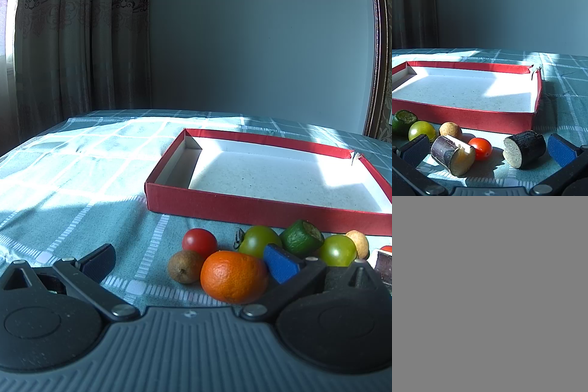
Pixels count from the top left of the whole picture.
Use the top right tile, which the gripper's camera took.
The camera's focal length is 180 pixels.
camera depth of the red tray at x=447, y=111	234 mm
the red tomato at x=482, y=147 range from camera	189 mm
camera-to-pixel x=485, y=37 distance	1248 mm
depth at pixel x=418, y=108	243 mm
